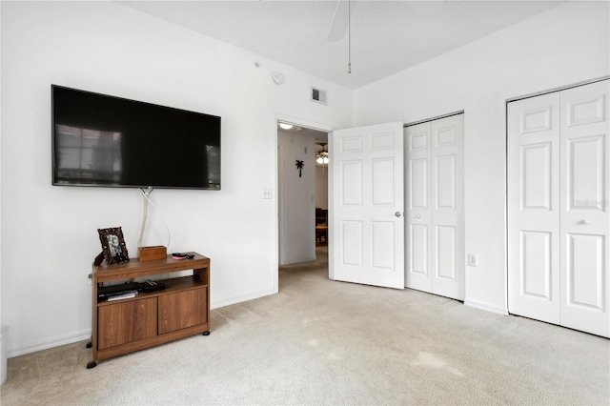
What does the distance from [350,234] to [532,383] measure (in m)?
2.43

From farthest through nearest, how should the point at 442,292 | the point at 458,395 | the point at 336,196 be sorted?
the point at 336,196
the point at 442,292
the point at 458,395

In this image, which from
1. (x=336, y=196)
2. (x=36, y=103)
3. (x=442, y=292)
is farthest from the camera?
(x=336, y=196)

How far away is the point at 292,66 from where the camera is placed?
3.53m

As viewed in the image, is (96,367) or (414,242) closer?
(96,367)

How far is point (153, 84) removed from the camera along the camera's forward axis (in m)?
2.61

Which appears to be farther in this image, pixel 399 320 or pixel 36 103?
pixel 399 320

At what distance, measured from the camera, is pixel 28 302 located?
6.73 ft

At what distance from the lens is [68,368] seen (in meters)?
1.85

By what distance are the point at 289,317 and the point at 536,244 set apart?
231 centimetres

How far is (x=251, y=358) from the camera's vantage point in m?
1.95

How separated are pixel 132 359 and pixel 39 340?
29.9 inches

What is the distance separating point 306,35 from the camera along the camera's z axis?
2889 millimetres

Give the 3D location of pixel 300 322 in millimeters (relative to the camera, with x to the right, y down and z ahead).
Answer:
(-37, 1034, 2543)

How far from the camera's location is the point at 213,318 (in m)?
2.65

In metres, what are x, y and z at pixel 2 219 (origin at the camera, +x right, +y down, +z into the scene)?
(-2.04, 0.11, 1.98)

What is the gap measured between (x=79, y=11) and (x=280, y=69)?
1.88 metres

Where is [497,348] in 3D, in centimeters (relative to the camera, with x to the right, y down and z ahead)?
(137, 104, 210)

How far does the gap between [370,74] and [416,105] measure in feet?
2.43

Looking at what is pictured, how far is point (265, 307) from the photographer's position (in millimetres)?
2936

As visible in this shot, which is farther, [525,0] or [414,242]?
[414,242]

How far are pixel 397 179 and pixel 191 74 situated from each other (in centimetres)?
251

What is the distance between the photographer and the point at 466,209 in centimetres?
304
